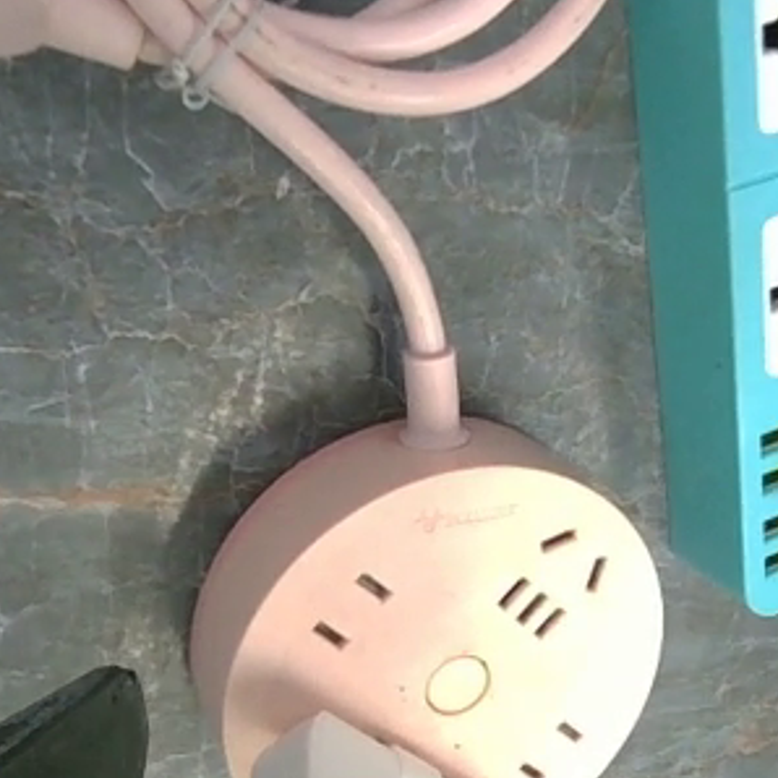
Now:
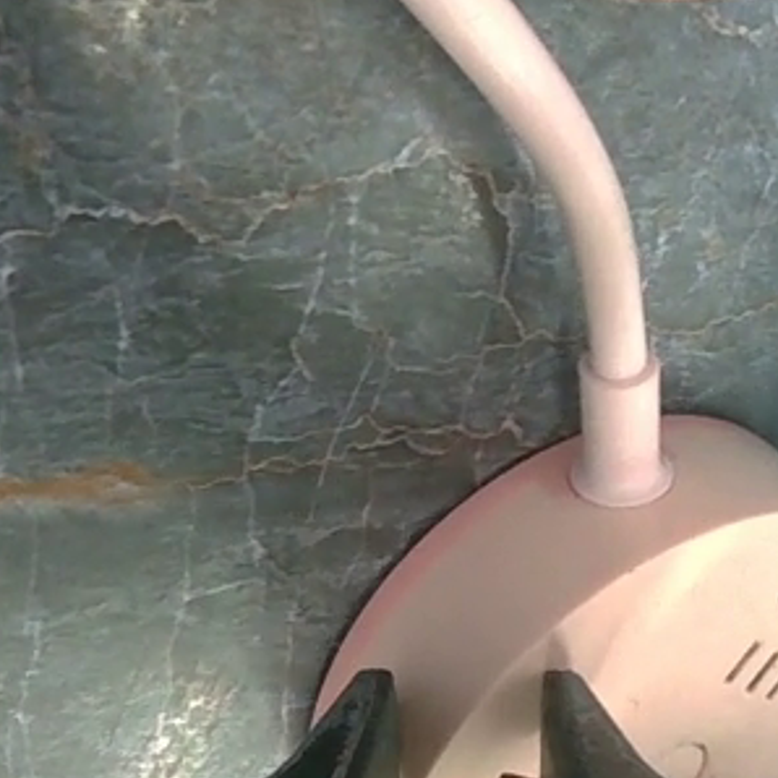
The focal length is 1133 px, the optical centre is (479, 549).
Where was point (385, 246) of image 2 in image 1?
[300, 348]
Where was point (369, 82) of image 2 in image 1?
[275, 255]
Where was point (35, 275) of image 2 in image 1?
[98, 370]
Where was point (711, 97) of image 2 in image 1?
[504, 249]
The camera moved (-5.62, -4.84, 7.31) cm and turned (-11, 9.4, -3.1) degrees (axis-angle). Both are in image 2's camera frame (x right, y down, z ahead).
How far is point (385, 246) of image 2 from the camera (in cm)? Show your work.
In image 1: (300, 348)
Lens distortion: small
Without the rotation = (300, 348) rotated by (11, -9.4, 3.1) degrees = (104, 83)
Disparity in x = 104 - 385 = -281 px
Pixels from centre = 104 - 479 = -375 px
Depth = (focal length · move right - pixels from centre · move ahead) / disparity = (1133 · (-5.62) - (-375) · 7.31) / (-281) = (-6367.46 - (-2741.25)) / (-281) = -3626.21 / (-281) = 12.9 cm
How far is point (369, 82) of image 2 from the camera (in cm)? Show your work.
In image 1: (275, 255)
Lens distortion: small
Without the rotation = (275, 255) rotated by (11, -9.4, 3.1) degrees = (76, -31)
Disparity in x = 76 - 369 = -293 px
Pixels from centre = 76 - 479 = -403 px
Depth = (focal length · move right - pixels from centre · move ahead) / disparity = (1133 · (-5.62) - (-403) · 7.31) / (-293) = (-6367.46 - (-2945.93)) / (-293) = -3421.53 / (-293) = 11.7 cm
